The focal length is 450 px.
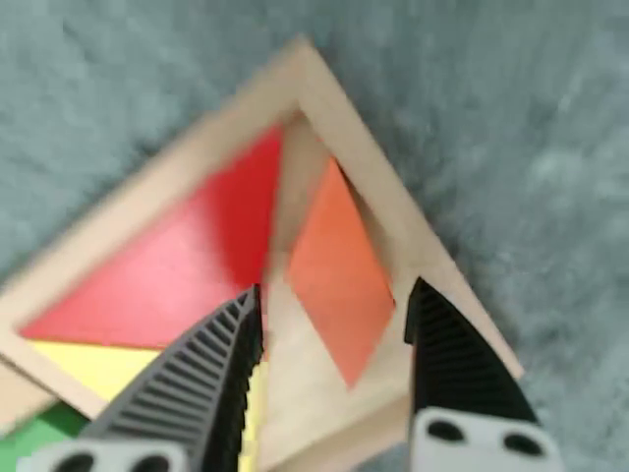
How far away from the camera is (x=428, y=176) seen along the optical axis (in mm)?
121

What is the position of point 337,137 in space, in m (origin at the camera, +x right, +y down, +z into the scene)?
(0.008, -0.023, 0.109)

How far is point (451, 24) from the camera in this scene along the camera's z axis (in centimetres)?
10.2

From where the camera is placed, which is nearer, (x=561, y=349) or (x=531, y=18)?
(x=531, y=18)

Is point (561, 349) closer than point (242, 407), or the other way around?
point (242, 407)

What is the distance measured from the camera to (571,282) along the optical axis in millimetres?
129

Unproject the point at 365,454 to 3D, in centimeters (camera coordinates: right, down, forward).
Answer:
(2.2, 8.1, 16.3)

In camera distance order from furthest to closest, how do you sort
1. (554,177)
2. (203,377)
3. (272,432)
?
(272,432), (554,177), (203,377)

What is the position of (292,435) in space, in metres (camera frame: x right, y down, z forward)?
(-0.004, 0.074, 0.163)

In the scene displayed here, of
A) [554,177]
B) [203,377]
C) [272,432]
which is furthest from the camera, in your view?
[272,432]

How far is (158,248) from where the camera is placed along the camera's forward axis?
0.408 ft

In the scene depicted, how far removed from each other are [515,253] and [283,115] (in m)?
0.078

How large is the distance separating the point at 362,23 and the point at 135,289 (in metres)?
0.095

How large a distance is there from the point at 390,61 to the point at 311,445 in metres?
0.136

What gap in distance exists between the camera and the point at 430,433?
7.5cm

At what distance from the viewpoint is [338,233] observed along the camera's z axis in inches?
4.71

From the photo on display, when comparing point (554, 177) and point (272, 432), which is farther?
point (272, 432)

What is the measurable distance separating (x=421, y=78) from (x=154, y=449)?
0.096 m

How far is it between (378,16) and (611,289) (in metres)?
0.097

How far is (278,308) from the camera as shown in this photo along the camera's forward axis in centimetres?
13.4

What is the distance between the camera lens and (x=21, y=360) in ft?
0.470

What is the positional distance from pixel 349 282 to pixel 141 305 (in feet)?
0.206

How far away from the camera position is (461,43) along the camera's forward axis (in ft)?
0.342
